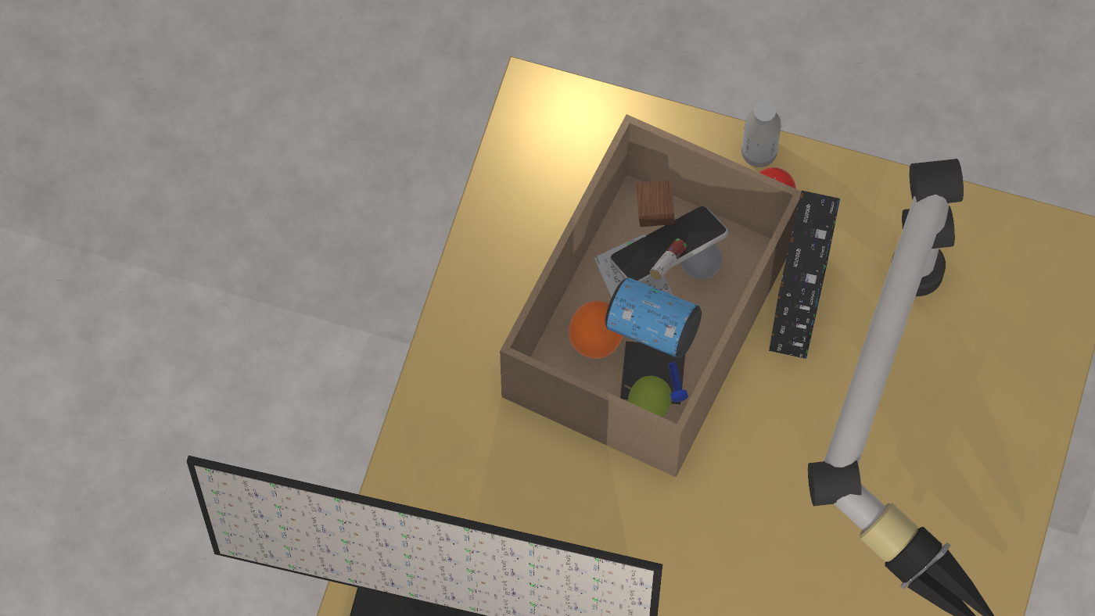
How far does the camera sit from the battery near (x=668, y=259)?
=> ~4.4 m.
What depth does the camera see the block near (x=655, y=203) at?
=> ~4.5 m.
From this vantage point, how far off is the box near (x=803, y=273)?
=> ~4.3 m.
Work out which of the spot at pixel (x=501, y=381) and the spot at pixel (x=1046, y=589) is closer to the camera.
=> The spot at pixel (x=501, y=381).
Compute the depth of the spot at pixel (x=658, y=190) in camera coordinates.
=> ~4.5 m.
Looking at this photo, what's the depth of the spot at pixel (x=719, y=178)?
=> ~4.5 m.
